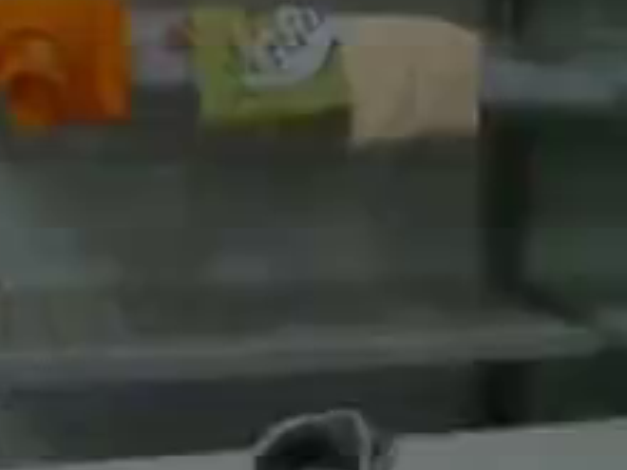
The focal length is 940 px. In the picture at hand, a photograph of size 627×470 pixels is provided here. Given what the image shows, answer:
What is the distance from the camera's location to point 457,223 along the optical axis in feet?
5.566

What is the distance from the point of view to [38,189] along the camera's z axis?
4.857 feet

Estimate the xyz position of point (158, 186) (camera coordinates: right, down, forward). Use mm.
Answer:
(-249, -74, 1534)

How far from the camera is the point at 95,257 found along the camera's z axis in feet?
4.976

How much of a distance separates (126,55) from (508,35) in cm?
78.5

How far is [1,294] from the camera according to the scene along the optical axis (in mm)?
1442

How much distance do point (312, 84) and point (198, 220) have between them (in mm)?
440

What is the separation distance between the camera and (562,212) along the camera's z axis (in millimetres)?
1653

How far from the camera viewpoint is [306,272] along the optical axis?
1627 millimetres

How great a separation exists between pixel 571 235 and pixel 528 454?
3.433 ft

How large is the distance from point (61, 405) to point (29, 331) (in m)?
0.311

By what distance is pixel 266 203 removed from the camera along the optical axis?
5.225 ft

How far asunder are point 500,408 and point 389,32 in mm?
774

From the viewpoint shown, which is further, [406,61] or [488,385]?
[488,385]

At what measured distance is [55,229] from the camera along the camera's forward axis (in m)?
1.494

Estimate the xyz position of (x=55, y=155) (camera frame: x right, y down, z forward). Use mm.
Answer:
(-399, -120, 1483)

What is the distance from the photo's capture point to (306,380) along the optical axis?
1.620 meters

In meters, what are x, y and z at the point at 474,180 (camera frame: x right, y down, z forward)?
(0.286, -0.092, 1.698)

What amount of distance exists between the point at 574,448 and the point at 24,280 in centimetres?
102.4
